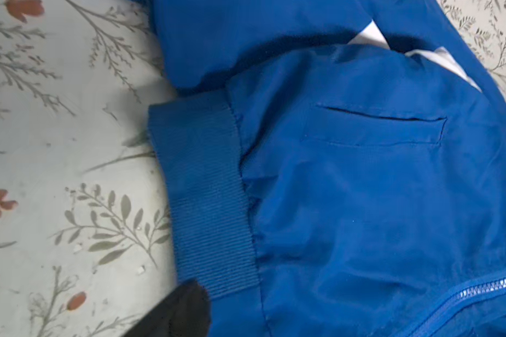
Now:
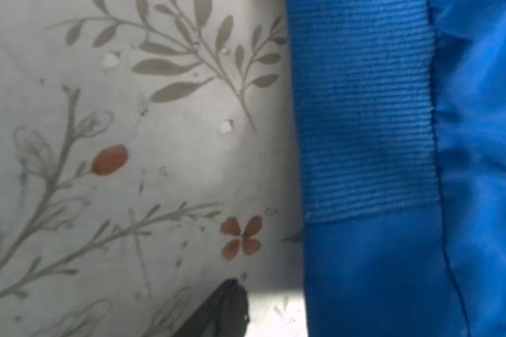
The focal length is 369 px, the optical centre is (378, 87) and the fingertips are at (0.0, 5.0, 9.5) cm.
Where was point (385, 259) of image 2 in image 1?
[228, 321]
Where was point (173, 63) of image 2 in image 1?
[110, 241]
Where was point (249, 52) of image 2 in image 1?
[153, 226]
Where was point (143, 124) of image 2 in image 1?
[94, 278]
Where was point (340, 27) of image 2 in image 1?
[196, 203]
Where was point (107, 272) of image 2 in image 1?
out of view
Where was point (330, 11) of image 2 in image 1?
[190, 196]
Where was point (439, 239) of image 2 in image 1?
[259, 305]
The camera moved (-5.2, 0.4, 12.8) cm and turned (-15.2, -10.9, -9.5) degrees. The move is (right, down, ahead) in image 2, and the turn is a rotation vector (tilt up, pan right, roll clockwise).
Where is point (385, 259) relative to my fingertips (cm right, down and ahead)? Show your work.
Same point in image 1: (228, 321)
Lens distortion: small
Without the rotation = (228, 321) rotated by (15.2, 10.9, 9.5) degrees = (293, 175)
Shift in x = 293 - 385 = -92 px
Pixels from centre = 293 - 378 = -85 px
Depth = (focal length * move right - pixels from centre * move ahead) / shift = (369 * (-5.2) - (-85) * 12.8) / (-92) = (-1918.8 - (-1088)) / (-92) = -830.8 / (-92) = 9.0 cm
Right of the camera ≈ 0.1 cm
Down from the camera ≈ 3.9 cm
From the fingertips = (right, down, depth) - fingertips = (0.1, 3.9, 9.0) - (0.0, 5.0, 9.5) = (0.1, -1.1, -0.5) cm
Would closing now pinch that exact spot? maybe
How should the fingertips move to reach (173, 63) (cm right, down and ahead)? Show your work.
Same point in image 1: (110, 241)
Lens distortion: small
Without the rotation = (110, 241) rotated by (15.2, 10.9, 9.5) degrees = (205, 92)
Shift in x = 205 - 173 = 32 px
Pixels from centre = 205 - 378 = -173 px
Depth = (focal length * move right - pixels from centre * move ahead) / shift = (369 * (-5.2) - (-173) * 12.8) / 32 = (-1918.8 - (-2214.4)) / 32 = 295.6 / 32 = 9.2 cm
Right of the camera = (x - centre x) * depth / focal length = (173 - 378) * 9.2 / 369 = -5.1 cm
Down from the camera = (y - centre y) * depth / focal length = (63 - 87) * 9.2 / 369 = -0.6 cm
From the fingertips = (right, down, depth) - fingertips = (-5.1, -0.6, 9.2) - (0.0, 5.0, 9.5) = (-5.1, -5.6, -0.3) cm
Would closing now pinch that exact spot? no
